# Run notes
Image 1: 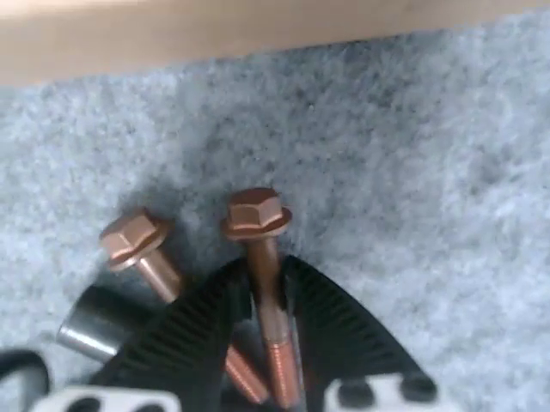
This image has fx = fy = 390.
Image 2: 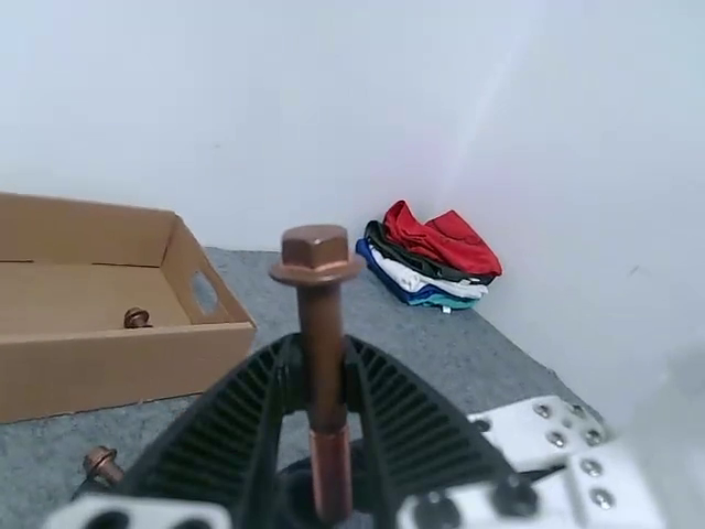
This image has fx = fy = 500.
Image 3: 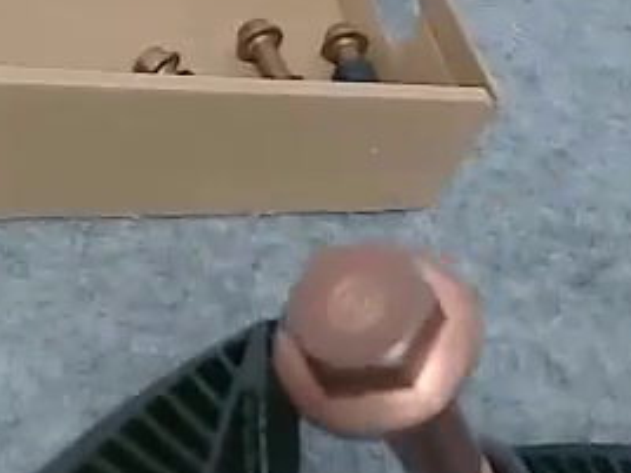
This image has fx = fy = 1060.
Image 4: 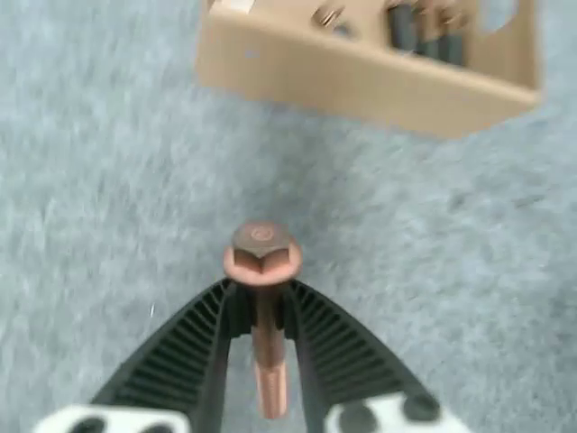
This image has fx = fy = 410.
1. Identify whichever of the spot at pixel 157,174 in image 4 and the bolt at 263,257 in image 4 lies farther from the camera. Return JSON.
{"result": "spot at pixel 157,174 in image 4"}
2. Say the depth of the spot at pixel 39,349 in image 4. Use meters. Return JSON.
{"result_m": 0.196}
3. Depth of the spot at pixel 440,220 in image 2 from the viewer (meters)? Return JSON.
{"result_m": 0.819}
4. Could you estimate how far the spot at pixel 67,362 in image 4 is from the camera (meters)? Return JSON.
{"result_m": 0.199}
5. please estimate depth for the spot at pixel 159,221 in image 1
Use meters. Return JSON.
{"result_m": 0.109}
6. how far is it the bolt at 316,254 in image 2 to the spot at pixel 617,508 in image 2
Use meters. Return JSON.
{"result_m": 0.092}
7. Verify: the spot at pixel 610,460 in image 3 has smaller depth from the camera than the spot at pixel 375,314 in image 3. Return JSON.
{"result": false}
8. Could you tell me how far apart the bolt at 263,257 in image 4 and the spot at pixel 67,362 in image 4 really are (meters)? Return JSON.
{"result_m": 0.147}
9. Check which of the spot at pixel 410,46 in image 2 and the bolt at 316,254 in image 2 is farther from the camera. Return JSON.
{"result": "spot at pixel 410,46 in image 2"}
